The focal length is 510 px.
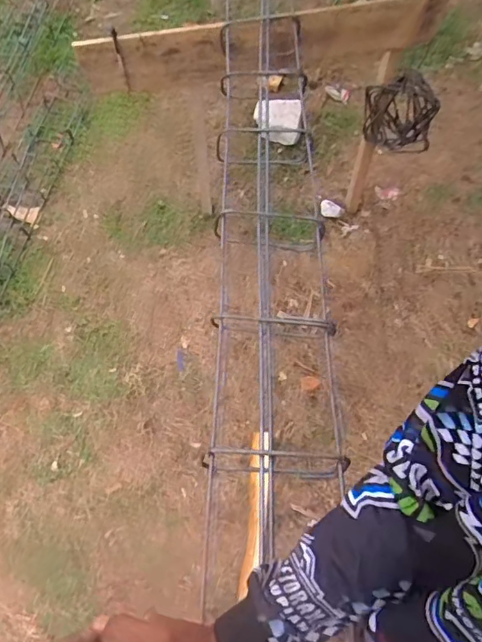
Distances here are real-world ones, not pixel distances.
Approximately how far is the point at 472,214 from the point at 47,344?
1.56 m

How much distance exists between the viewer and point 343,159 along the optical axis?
206.2cm

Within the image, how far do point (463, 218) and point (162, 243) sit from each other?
43.17 inches

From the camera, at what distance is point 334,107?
7.421ft

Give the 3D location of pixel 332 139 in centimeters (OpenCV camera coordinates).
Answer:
(39.0, -77.7, 214.5)

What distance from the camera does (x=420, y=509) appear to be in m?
0.42

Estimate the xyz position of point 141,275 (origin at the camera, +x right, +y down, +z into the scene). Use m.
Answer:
(-0.363, -0.166, 1.837)

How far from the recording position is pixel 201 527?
1417 millimetres

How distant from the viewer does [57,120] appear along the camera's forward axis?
2213mm

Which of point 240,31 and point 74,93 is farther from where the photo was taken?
point 74,93

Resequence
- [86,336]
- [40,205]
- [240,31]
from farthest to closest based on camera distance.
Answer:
[40,205], [86,336], [240,31]

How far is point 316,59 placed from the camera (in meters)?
1.32

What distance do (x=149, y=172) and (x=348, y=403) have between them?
124.6 centimetres

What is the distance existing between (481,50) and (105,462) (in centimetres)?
239.8

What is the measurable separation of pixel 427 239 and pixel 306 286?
480 millimetres

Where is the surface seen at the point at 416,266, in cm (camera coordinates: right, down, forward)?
(61.7, -19.2, 179.9)

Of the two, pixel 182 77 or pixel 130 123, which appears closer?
pixel 182 77

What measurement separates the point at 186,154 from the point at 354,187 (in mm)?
693

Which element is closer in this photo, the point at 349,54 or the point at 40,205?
the point at 349,54

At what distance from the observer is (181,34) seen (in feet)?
3.97

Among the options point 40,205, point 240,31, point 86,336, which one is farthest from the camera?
point 40,205

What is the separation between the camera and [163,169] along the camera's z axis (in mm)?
2073

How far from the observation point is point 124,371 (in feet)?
5.39
